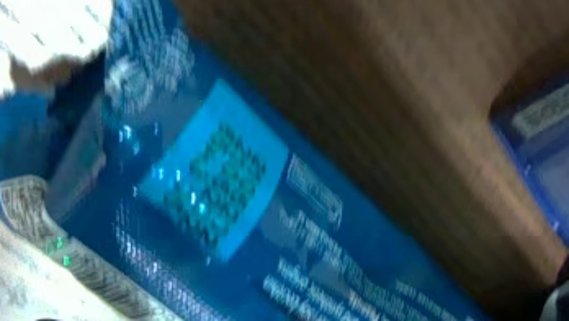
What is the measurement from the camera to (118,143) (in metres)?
0.07

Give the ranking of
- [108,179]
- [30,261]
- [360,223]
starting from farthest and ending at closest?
[30,261] > [360,223] > [108,179]

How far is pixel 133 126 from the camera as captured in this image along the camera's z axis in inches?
2.87

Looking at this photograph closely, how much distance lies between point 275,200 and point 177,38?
28mm

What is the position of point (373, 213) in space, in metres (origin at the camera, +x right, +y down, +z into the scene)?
(0.017, 0.010, 0.100)

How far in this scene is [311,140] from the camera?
4.59 inches

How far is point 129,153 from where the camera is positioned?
7.3 centimetres

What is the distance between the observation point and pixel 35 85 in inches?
4.33

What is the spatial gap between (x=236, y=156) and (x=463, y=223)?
0.235 ft

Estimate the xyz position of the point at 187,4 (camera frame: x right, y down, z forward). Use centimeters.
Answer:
(-1.8, -3.0, 10.3)

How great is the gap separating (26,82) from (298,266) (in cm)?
6.8

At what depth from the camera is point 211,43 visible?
0.349 ft

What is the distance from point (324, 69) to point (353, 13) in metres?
0.01

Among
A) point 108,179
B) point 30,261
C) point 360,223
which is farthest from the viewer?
point 30,261

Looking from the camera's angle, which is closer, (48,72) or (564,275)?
(48,72)

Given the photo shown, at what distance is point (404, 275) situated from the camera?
9.9cm

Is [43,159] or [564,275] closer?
[43,159]

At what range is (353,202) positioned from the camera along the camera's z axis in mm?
97

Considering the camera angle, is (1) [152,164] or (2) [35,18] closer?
(1) [152,164]

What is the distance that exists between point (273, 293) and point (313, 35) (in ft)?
0.17

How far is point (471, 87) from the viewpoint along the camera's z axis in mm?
112

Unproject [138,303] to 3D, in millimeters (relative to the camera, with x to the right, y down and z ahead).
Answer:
(-22, 22, 82)
